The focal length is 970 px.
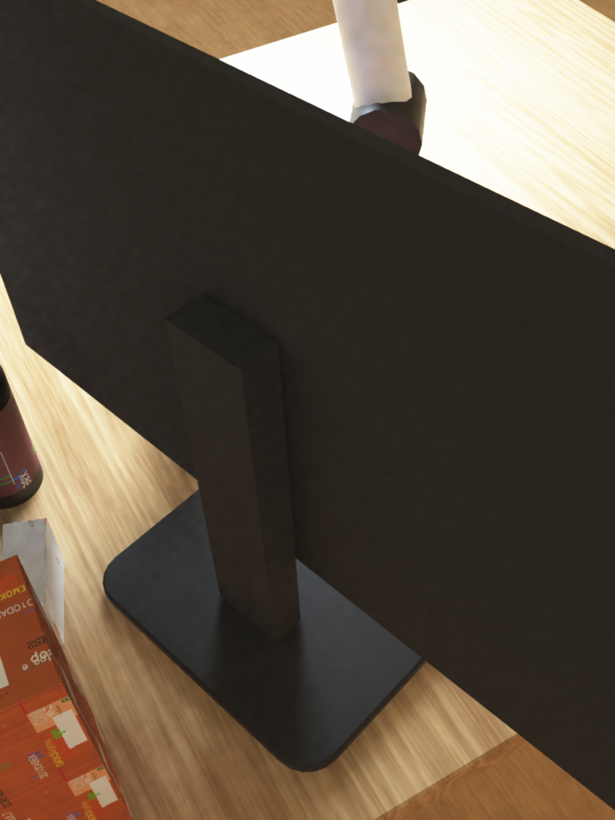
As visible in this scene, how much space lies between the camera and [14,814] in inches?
19.75

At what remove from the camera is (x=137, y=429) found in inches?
27.14

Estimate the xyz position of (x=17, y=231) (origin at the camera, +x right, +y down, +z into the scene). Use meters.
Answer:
(-0.189, -0.116, 0.632)

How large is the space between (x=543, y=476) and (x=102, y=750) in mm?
317

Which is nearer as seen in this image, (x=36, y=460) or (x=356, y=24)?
(x=36, y=460)

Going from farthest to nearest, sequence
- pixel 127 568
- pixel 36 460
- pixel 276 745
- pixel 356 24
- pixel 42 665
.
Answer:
pixel 356 24, pixel 36 460, pixel 127 568, pixel 276 745, pixel 42 665

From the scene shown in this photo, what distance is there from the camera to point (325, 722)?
624 millimetres

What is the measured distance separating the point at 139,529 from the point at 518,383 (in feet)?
1.45

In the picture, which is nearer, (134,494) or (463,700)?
(463,700)

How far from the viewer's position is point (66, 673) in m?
0.50

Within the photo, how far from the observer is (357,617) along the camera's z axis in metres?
0.67

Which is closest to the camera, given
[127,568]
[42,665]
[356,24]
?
[42,665]

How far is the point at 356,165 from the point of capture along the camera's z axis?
0.36 m

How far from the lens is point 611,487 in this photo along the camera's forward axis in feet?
1.18

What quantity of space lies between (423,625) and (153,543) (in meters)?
0.25

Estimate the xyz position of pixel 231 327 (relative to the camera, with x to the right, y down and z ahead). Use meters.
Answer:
(-0.038, -0.041, 0.479)

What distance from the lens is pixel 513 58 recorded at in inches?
46.28

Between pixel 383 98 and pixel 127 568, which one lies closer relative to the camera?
pixel 127 568

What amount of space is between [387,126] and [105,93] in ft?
1.57

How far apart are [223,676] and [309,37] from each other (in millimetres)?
873

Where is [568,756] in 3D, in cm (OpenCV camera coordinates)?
(13.8, 18.3, 51.1)

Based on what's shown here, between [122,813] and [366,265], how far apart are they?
363 millimetres

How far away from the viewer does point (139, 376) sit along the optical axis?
0.63 meters
